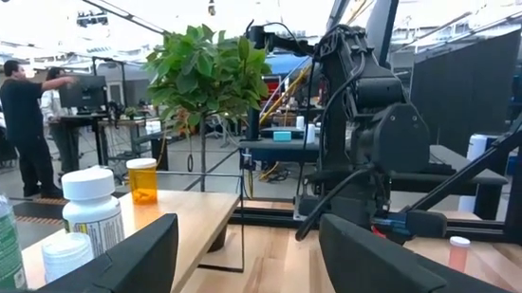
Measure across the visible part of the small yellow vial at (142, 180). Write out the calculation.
Actual size ≈ 4.0 cm
Opposite edges: (129, 182), (155, 180)
Apparent size = sqrt((155 - 129)^2 + (182 - 180)^2) = 26 px
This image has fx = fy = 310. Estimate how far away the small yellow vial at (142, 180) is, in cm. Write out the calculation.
Depth = focal length * actual size / apparent size = 310 * 4.0 / 26 = 47.7 cm
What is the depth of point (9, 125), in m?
3.167
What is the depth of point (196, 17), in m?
4.729
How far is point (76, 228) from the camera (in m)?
0.269
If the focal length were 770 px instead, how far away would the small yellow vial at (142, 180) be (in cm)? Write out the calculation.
Depth = focal length * actual size / apparent size = 770 * 4.0 / 26 = 118.5 cm
